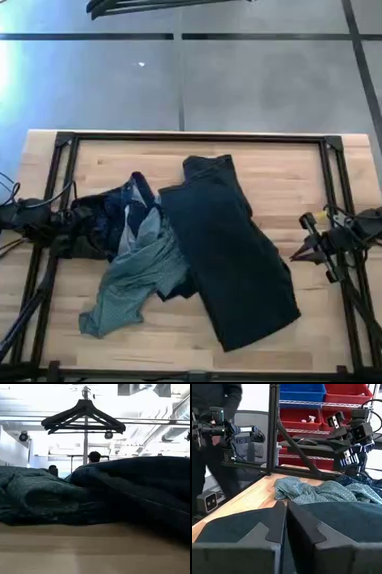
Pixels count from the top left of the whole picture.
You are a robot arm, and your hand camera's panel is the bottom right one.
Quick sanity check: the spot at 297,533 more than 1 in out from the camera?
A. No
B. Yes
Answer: B
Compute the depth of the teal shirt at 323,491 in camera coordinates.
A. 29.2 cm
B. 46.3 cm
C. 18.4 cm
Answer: B
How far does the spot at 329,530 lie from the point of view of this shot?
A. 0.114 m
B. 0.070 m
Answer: B
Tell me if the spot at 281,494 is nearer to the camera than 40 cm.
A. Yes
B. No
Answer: B
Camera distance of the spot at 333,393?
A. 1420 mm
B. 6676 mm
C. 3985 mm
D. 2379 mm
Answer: D
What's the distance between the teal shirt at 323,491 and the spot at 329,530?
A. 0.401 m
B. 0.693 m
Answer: A
